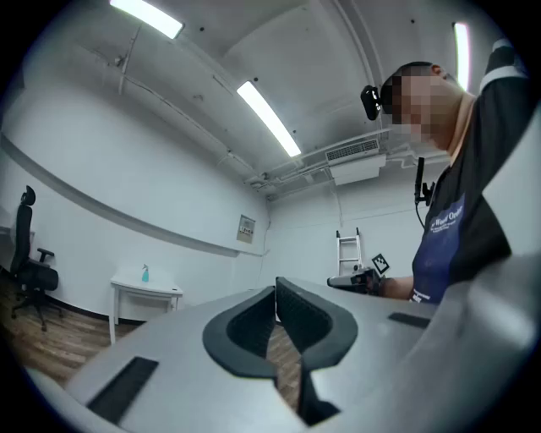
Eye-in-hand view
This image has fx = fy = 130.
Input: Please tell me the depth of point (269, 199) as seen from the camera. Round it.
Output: 3.6m
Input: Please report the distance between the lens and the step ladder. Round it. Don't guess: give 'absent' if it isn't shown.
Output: 2.0m
